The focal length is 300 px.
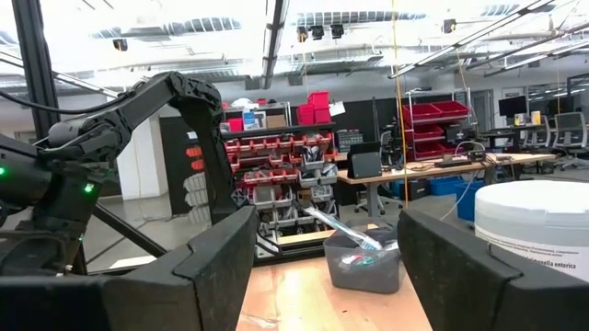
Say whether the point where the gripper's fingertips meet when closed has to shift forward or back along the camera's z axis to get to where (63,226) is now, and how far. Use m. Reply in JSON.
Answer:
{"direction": "forward", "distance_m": 0.217}

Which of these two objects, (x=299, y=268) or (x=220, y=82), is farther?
(x=220, y=82)

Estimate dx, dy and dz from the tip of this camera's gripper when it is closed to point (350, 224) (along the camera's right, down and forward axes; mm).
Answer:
(116, 116, 583)

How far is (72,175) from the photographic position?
1.104 ft

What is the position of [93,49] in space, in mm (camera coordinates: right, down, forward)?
(-2596, -1511, 3771)

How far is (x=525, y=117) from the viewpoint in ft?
14.31

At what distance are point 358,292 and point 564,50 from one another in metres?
6.41

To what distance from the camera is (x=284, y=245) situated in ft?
2.45

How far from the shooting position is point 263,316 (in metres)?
0.48

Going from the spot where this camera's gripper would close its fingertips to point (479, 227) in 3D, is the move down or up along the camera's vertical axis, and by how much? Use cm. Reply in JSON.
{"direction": "down", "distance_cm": 3.7}

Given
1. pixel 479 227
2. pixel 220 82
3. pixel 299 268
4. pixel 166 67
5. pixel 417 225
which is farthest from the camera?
pixel 220 82

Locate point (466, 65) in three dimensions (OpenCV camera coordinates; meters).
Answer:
(2.908, -1.731, 5.039)

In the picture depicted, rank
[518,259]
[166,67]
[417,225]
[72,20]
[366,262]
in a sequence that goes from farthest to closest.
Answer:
[166,67], [72,20], [366,262], [417,225], [518,259]

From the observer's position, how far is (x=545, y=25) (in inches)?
183.45

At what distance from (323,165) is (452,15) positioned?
11.462 ft

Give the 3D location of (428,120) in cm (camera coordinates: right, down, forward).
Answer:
(195.1, -67.9, 436.4)

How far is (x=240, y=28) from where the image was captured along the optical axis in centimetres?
377.3

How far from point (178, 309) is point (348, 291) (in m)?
0.54

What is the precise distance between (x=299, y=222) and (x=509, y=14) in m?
4.25

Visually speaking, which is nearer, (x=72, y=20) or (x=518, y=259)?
(x=518, y=259)

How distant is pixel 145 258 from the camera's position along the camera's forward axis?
75.8 cm

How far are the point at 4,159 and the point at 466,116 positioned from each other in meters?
4.97

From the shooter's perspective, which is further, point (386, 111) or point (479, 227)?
point (386, 111)

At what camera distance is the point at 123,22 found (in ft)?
11.12

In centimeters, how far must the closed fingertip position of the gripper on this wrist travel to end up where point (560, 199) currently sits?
23.4

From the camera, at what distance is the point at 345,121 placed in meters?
4.88

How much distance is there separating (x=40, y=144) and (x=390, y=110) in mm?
5007
